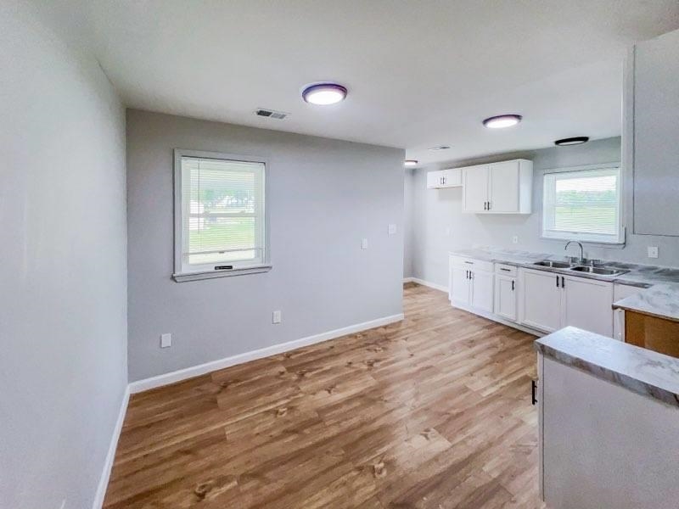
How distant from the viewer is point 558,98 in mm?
2434

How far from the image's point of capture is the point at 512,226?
482 cm

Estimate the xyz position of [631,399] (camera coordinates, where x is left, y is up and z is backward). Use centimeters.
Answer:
(-102, -51, -111)

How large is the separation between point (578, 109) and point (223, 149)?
3140 mm

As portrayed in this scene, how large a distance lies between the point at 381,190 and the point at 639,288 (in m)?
2.77

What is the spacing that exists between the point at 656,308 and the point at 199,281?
11.4 ft

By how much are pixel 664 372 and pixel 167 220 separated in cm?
319

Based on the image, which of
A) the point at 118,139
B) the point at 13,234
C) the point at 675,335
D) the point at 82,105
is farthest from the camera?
the point at 118,139

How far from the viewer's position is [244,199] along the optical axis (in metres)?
3.15

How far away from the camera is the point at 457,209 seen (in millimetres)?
5680

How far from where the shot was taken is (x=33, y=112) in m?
0.98

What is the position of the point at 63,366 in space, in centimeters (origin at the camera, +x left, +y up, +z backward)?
(106, -43, -121)

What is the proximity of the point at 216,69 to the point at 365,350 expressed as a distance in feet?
9.46

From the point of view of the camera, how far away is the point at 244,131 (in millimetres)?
3078

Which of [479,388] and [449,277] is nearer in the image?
[479,388]

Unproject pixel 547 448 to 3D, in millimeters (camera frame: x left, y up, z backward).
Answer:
(-905, -843, -1372)

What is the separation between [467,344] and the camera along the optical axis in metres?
3.65

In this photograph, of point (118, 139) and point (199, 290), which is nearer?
point (118, 139)

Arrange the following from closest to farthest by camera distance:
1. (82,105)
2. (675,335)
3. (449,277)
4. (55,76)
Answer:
(55,76) < (82,105) < (675,335) < (449,277)

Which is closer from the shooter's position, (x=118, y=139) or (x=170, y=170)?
(x=118, y=139)

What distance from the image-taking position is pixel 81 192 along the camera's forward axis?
1.43m

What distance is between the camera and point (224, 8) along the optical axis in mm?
1358

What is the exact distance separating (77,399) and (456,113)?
10.4 feet
